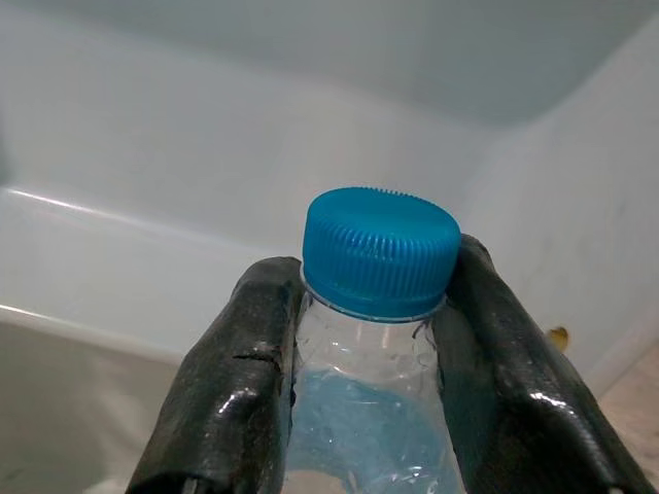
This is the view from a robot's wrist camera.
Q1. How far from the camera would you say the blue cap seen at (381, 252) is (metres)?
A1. 0.068 metres.

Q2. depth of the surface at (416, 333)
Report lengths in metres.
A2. 0.079 metres.

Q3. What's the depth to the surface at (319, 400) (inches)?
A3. 3.2 inches.

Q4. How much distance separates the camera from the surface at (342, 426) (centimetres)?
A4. 8.3 centimetres.

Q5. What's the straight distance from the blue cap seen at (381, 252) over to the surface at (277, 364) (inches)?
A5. 0.9 inches.

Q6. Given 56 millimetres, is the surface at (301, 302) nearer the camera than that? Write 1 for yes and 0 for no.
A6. 0

